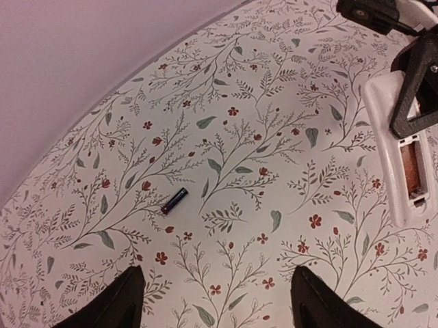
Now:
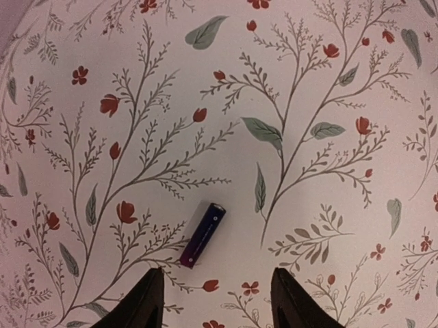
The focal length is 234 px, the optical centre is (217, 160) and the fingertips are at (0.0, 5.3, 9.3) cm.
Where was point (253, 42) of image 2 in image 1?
[223, 129]
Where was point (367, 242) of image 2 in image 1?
[255, 229]
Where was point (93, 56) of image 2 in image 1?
[156, 118]
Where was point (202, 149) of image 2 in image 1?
[187, 167]
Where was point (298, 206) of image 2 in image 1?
[220, 199]
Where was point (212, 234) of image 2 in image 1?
[179, 203]
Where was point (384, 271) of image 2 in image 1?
[267, 254]
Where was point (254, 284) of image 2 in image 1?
[190, 234]
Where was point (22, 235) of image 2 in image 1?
[80, 187]
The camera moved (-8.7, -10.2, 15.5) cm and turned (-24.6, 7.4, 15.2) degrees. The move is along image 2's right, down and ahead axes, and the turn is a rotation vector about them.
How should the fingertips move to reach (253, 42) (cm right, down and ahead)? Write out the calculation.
In image 1: (223, 129)
Lens distortion: large, but it mostly cancels out here
Corrected for the turn = (223, 129) rotated by (24.6, -7.4, -15.2) degrees = (166, 17)
Parallax in x = 166 - 253 = -87 px
Pixels from centre = 166 - 217 = -51 px
Depth = (focal length * move right - pixels from centre * move ahead) / parallax = (234 * (-8.7) - (-51) * 15.5) / (-87) = (-2035.8 - (-790.5)) / (-87) = -1245.3 / (-87) = 14.3 cm
Right of the camera ≈ 2.5 cm
Down from the camera ≈ -8.0 cm
Offset = (right, down, depth) - fingertips = (2.5, -8.0, 14.3) - (0.0, 5.3, 9.3) = (2.5, -13.3, 5.0) cm
Is that point where the fingertips would close? no
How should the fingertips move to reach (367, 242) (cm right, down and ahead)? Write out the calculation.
In image 1: (255, 229)
Lens distortion: too large to triangulate
Depth ≈ 12.9 cm
Right of the camera ≈ 10.2 cm
Down from the camera ≈ 5.5 cm
Offset = (right, down, depth) - fingertips = (10.2, 5.5, 12.9) - (0.0, 5.3, 9.3) = (10.2, 0.2, 3.6) cm
Is that point where the fingertips would close? no
